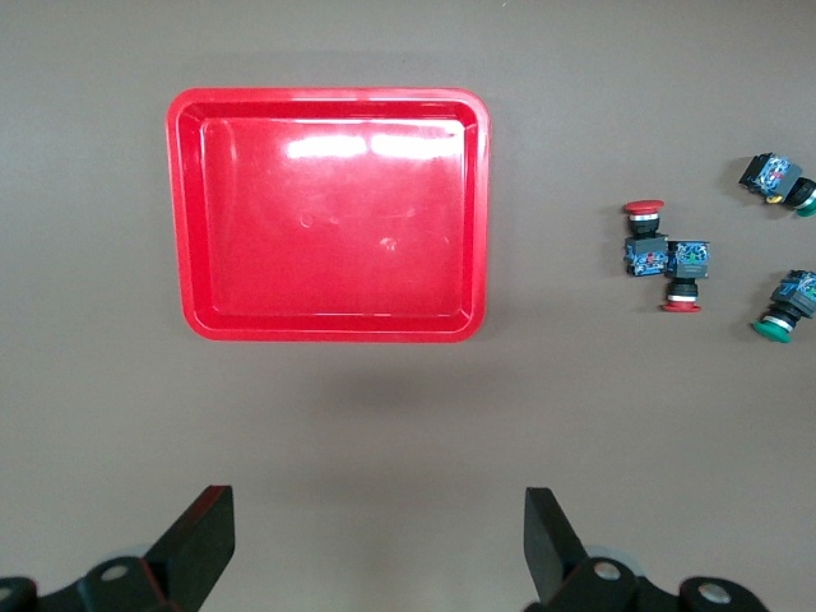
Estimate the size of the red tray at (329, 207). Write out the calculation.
True size ≈ 32.9 cm
Edges: (175, 214), (486, 214)
Size in the image = 486 − 175 = 311 px
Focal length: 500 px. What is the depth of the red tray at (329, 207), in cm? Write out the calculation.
Depth = focal length × true size / size in the image = 500 × 32.9 / 311 = 52.9 cm
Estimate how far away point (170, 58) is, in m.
0.515
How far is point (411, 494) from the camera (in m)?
0.614
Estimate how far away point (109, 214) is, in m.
0.549
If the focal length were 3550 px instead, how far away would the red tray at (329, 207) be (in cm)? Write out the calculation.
Depth = focal length × true size / size in the image = 3550 × 32.9 / 311 = 375.5 cm
